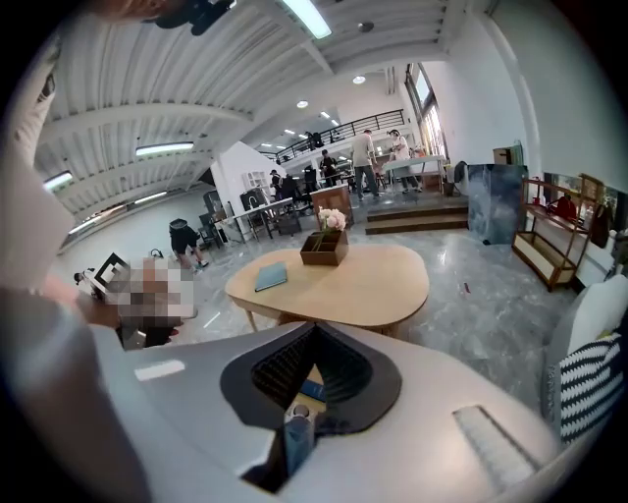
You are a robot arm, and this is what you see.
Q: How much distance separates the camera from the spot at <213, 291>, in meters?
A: 1.69 m
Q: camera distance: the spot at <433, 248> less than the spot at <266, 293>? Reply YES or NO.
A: NO
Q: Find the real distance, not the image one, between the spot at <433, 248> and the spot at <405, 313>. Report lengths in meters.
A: 1.38 m
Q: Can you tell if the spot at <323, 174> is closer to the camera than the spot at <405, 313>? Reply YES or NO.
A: NO
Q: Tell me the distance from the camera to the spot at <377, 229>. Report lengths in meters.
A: 1.99 m
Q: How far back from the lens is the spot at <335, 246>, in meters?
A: 0.66 m
